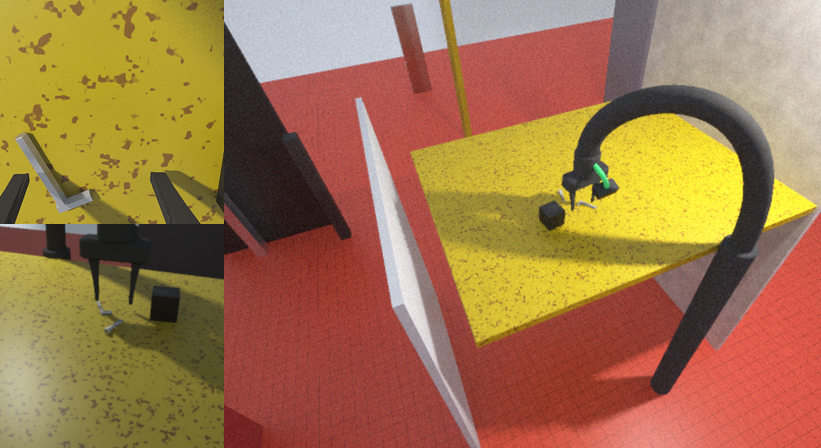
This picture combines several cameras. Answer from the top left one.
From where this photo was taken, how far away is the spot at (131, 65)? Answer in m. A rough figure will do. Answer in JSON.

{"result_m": 0.14}

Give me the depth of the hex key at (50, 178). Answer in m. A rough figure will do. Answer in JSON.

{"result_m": 0.15}

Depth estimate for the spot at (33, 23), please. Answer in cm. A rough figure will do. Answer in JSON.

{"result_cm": 12}

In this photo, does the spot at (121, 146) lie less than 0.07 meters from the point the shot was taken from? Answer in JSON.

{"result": false}

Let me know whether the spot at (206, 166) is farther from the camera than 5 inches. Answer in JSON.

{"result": true}

